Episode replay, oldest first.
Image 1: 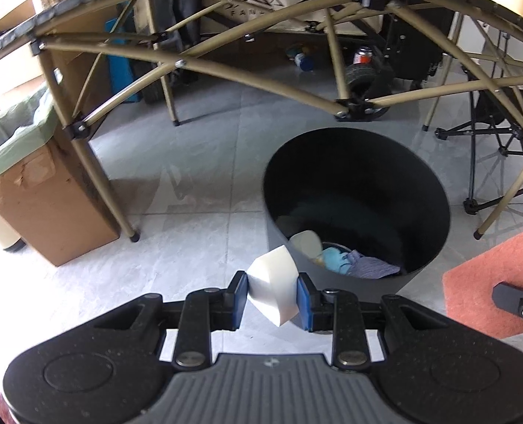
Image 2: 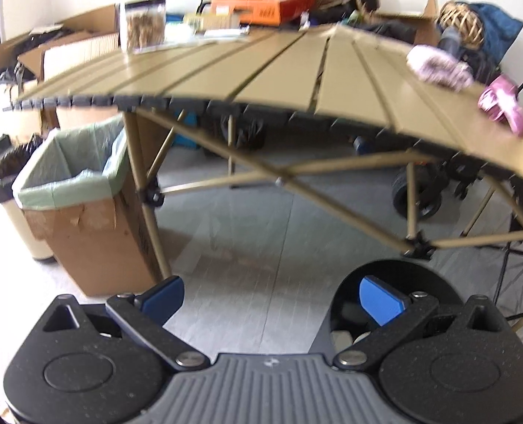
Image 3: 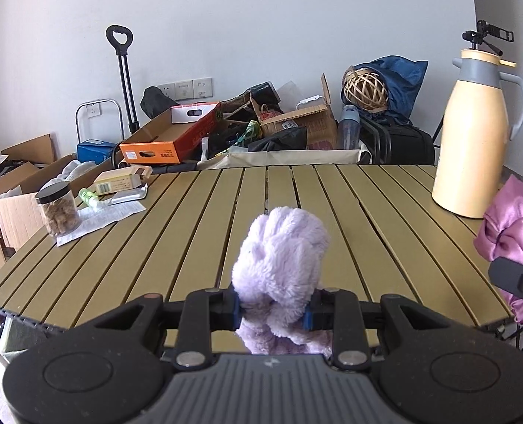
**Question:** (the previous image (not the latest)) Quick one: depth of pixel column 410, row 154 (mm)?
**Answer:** about 261 mm

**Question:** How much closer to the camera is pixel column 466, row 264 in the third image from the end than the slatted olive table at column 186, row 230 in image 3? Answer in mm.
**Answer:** 286 mm

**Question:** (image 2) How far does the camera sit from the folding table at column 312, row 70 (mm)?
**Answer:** about 270 mm

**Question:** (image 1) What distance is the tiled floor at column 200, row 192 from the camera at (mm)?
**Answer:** about 662 mm

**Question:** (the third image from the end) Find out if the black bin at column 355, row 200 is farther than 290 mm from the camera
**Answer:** yes

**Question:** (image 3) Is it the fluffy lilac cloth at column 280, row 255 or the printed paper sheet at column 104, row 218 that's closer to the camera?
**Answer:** the fluffy lilac cloth

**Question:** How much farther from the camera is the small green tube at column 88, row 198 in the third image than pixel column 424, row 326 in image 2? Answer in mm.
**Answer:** 512 mm

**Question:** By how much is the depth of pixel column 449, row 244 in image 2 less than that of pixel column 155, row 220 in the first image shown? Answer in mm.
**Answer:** 295 mm

